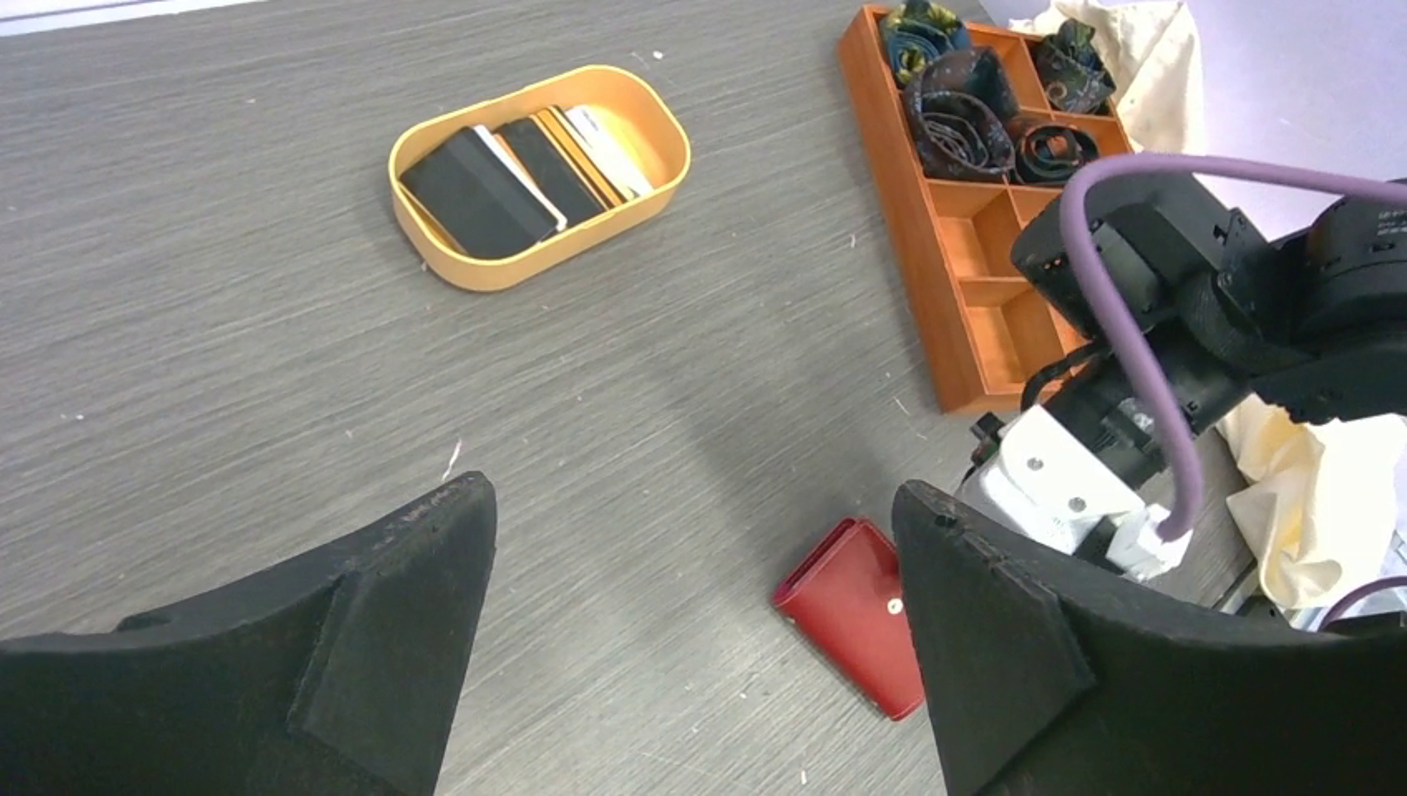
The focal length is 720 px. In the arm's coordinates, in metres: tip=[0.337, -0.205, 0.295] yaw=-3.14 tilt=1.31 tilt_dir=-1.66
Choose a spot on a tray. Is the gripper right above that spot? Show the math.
Tray: pixel (603, 87)
Going straight down, the gripper lands at: (529, 630)
Gap right in the picture ≈ 0.011 m
Gap up in the picture ≈ 0.353 m
Picture right, in the arm's axes = (cos(yaw), sin(yaw)) = (cos(-3.14), sin(-3.14)) = (-1.000, -0.002)
Picture up, in the arm's axes = (-sin(yaw), cos(yaw)) = (0.002, -1.000)
Move = gap right × picture right + gap up × picture up = 0.011 × (-1.000, -0.002) + 0.353 × (0.002, -1.000) = (-0.010, -0.353) m
Goal = tip + move = (0.337, -0.205) + (-0.010, -0.353) = (0.327, -0.558) m
Distance to move = √((-0.010)² + (-0.353)²) = 0.353 m
Lined up (within 0.02 m)? 0.353 ≥ 0.02, so no
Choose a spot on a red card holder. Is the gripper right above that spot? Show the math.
Red card holder: pixel (842, 597)
Going straight down, the gripper lands at: (529, 630)
Gap right in the picture ≈ 0.177 m
Gap up in the picture ≈ 0.022 m
Picture right, in the arm's axes = (cos(yaw), sin(yaw)) = (cos(-3.14), sin(-3.14)) = (-1.000, -0.002)
Picture up, in the arm's axes = (-sin(yaw), cos(yaw)) = (0.002, -1.000)
Move = gap right × picture right + gap up × picture up = 0.177 × (-1.000, -0.002) + 0.022 × (0.002, -1.000) = (-0.177, -0.022) m
Goal = tip + move = (0.337, -0.205) + (-0.177, -0.022) = (0.160, -0.227) m
Distance to move = √((-0.177)² + (-0.022)²) = 0.178 m
Lined up (within 0.02 m)? 0.178 ≥ 0.02, so no
